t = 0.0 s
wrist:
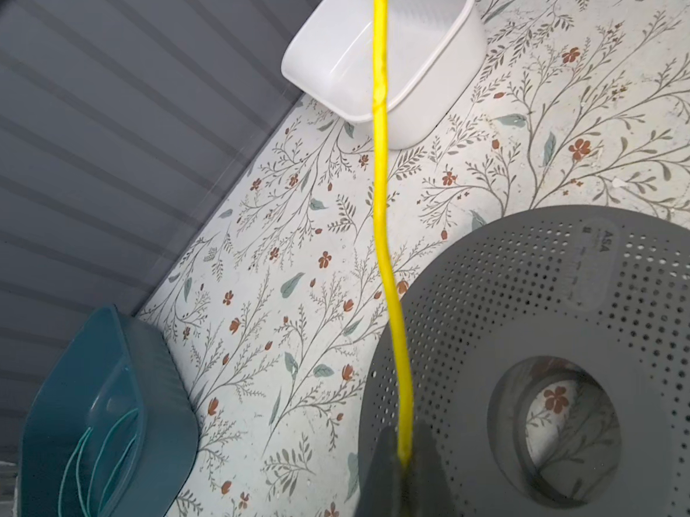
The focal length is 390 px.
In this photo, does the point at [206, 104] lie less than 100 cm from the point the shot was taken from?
Yep
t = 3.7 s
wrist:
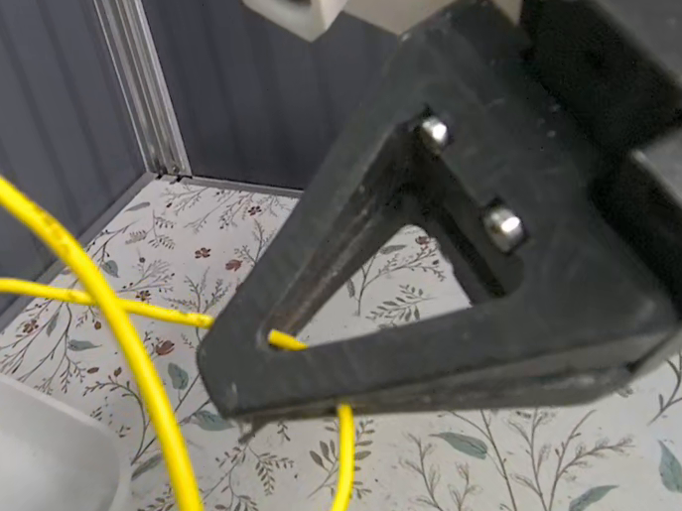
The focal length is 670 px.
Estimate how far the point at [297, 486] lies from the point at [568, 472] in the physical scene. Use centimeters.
16.0
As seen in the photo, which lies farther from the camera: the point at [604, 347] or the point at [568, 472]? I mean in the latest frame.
point at [568, 472]
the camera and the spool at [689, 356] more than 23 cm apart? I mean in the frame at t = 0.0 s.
Nope
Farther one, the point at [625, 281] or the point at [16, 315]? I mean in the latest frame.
point at [16, 315]
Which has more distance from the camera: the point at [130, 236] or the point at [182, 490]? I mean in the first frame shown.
point at [130, 236]
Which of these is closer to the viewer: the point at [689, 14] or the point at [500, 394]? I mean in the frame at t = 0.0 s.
point at [500, 394]
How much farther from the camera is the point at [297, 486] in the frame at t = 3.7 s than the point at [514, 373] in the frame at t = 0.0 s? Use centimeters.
25.5
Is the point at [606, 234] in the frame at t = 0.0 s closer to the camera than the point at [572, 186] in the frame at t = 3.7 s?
Nope
